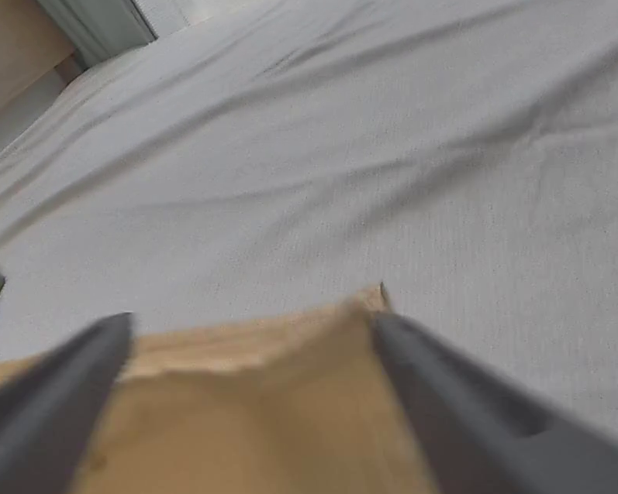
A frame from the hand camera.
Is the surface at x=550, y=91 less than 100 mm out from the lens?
no
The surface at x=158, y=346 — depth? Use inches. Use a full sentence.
In camera coordinates, the surface at x=158, y=346 has a depth of 9.1 in.
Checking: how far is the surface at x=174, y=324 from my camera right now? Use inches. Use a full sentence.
The estimated depth of the surface at x=174, y=324 from the camera is 9.9 in.
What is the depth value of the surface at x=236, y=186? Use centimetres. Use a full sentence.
The z-distance from the camera to the surface at x=236, y=186 is 31.8 cm.
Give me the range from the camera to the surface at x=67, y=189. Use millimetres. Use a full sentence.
In camera coordinates, the surface at x=67, y=189 has a depth of 461 mm.
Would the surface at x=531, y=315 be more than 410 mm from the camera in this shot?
no
